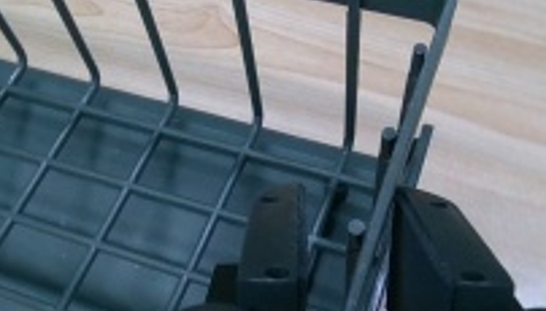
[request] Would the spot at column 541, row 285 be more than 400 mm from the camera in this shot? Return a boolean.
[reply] False
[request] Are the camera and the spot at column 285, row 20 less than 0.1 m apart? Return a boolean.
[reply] False
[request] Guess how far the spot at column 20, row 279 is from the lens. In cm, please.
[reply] About 19.7 cm.
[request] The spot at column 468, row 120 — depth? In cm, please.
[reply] About 22.3 cm.
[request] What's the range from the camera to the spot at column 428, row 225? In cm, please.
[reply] About 8.8 cm.
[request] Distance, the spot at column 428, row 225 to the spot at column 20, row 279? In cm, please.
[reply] About 15.7 cm.
